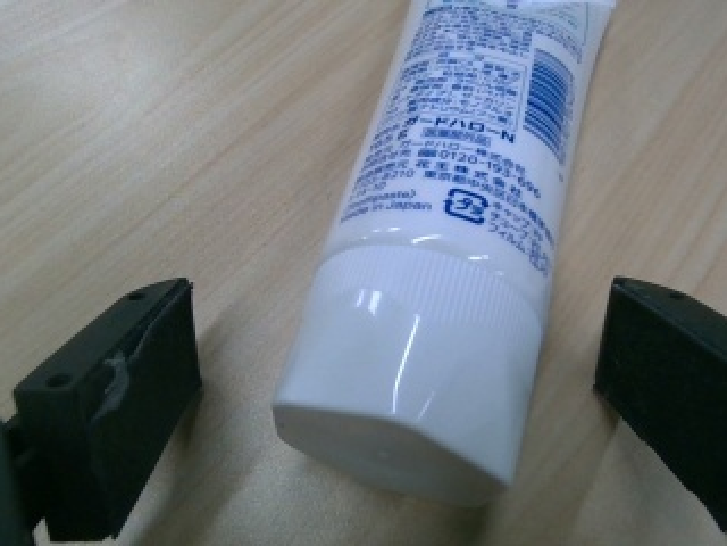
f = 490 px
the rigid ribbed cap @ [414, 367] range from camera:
6.4 centimetres
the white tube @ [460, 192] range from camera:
7.7 centimetres
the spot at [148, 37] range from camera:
15.8 centimetres
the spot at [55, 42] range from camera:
15.6 centimetres
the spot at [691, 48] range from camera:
15.9 centimetres
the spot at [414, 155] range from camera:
8.3 centimetres
